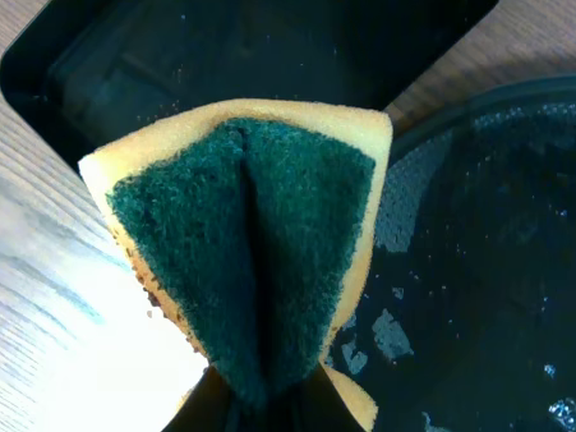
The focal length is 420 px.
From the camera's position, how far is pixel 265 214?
0.069 meters

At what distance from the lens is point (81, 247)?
0.303 m

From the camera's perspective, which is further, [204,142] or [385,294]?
[385,294]

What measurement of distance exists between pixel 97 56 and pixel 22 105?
0.062 metres

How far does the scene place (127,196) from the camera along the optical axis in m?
0.059

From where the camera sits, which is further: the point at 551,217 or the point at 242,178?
the point at 551,217

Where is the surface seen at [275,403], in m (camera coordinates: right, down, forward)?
(-0.002, 0.032, 0.071)

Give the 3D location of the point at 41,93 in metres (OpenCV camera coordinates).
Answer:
(-0.172, -0.085, 0.276)

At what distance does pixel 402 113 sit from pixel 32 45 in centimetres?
24.7

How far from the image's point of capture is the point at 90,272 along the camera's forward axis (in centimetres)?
30.6

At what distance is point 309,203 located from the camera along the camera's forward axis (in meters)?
0.067

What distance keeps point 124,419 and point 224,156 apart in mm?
329

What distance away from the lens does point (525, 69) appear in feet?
0.943

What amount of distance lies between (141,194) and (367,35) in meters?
0.263

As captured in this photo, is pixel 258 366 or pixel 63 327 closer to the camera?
pixel 258 366

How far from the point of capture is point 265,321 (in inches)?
2.81

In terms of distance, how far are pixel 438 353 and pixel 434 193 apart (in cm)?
11.8

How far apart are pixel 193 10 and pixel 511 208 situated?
26.0cm

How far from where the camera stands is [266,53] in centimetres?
28.4

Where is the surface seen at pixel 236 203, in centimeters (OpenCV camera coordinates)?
(-0.9, -0.2, 6.8)

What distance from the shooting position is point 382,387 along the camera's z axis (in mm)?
315
